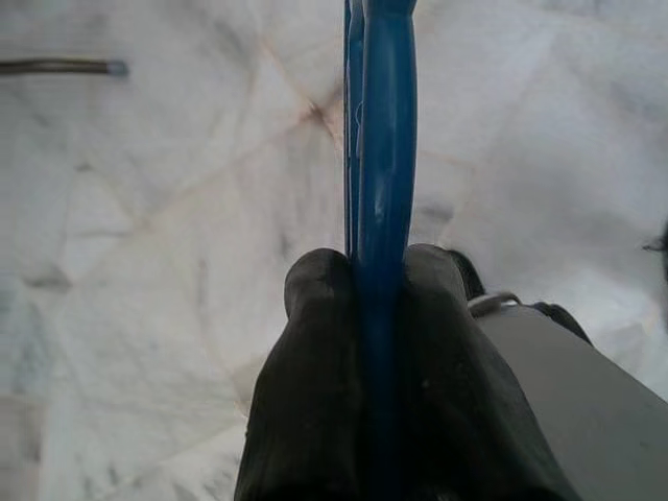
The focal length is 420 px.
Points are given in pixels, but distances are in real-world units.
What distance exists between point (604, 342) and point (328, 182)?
446mm

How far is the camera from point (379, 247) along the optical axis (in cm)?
7.2

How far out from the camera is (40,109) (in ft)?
2.72

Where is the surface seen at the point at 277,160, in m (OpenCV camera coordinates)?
(-0.089, -0.149, 0.650)

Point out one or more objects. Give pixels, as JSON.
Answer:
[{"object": "blue plastic hanger", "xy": [382, 124]}]

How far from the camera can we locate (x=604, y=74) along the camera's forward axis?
52.6 cm

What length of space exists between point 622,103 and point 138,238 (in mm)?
777

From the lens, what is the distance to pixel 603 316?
0.55 m

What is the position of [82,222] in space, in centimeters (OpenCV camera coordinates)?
(-48.7, -6.3, 79.9)

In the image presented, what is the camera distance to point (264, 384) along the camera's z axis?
6.3cm

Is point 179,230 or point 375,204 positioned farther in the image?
point 179,230

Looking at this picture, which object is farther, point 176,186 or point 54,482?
point 54,482

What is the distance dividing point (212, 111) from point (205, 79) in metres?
0.05

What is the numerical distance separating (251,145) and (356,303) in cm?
62.6

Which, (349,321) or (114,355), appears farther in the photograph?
(114,355)

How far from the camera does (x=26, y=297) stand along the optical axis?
849 millimetres

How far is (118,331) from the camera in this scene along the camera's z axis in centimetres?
79.2

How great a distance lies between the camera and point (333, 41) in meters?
0.61
